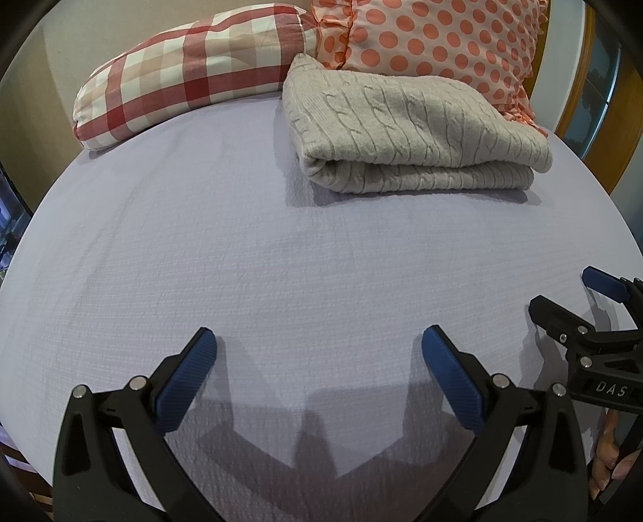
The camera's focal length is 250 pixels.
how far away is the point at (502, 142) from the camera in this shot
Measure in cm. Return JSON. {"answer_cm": 13.2}
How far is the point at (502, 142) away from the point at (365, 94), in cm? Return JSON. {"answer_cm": 10.9}
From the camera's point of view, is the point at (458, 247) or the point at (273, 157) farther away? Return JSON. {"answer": "point at (273, 157)"}
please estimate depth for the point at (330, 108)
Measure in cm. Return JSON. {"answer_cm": 14.2}
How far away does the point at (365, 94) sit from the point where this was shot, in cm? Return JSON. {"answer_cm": 14.2}
